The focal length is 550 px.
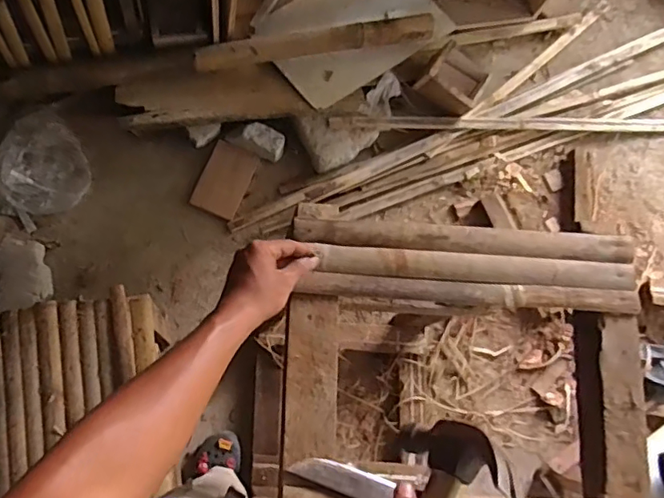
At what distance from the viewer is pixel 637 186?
5.594 ft

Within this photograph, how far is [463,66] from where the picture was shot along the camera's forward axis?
1.55 m

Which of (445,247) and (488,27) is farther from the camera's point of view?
(488,27)

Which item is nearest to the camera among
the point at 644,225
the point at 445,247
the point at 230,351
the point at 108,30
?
the point at 230,351

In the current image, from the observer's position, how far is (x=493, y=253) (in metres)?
0.72

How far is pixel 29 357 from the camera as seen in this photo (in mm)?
909

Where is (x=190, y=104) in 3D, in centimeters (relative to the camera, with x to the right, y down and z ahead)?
(-38.1, -38.3, 141.4)

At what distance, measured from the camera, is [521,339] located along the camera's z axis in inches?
59.46

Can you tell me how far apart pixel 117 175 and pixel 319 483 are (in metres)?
1.16

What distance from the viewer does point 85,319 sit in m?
0.94

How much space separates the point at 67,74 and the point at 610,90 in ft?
4.97

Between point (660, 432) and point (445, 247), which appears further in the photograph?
point (660, 432)

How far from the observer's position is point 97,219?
140.4cm

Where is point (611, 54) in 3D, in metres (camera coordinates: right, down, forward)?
(0.787, -0.568, 1.772)

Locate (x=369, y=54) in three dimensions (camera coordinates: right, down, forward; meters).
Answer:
(0.087, -0.520, 1.507)

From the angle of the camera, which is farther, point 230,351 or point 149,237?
point 149,237

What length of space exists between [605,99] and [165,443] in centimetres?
169.0

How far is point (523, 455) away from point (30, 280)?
1.28 m

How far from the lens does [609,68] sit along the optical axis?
68.97 inches

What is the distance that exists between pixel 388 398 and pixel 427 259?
2.548 feet

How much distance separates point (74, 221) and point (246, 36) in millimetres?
680

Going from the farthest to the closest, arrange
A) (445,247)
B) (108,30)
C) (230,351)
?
(108,30) → (445,247) → (230,351)

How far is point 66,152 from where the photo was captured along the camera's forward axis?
4.517 feet
